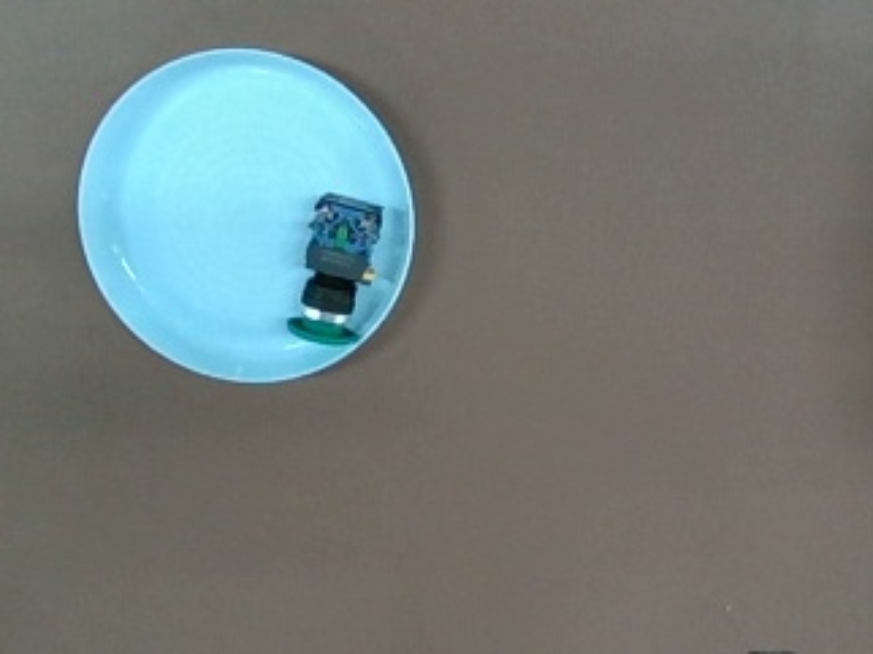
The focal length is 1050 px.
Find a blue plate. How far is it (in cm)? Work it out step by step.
Position in the image: (212, 158)
Endpoints: (79, 215), (413, 215)
Apparent size = 413 - 79 = 334 px
Physical size ≈ 18.4 cm
Depth = focal length * physical size / apparent size = 1050 * 18.4 / 334 = 57.8 cm
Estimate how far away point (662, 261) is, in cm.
58.8
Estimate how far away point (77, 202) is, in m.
0.57
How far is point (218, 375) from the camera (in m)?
0.59
